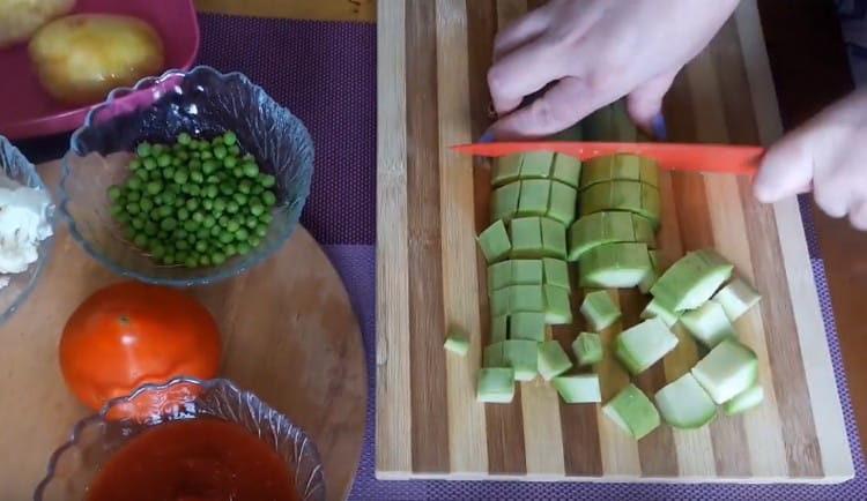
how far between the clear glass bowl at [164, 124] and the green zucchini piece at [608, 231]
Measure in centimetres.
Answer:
around 26.6 cm
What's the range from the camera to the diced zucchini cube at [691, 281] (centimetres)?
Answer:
around 72.3 cm
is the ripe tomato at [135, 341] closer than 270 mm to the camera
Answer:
no
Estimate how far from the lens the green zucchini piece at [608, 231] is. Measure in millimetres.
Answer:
around 729 mm
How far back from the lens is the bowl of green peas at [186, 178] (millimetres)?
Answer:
around 717 mm
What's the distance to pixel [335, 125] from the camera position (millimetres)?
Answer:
around 809 mm
